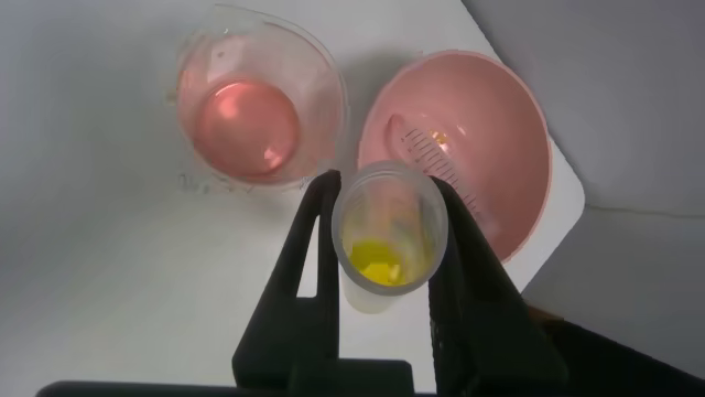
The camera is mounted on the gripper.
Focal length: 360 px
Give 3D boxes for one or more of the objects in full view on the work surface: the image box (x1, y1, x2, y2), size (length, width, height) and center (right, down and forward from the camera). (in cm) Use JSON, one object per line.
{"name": "pink bowl", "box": [358, 51, 551, 261], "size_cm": [14.2, 11.1, 7.1], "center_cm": [7.4, -3.9, 27.5]}

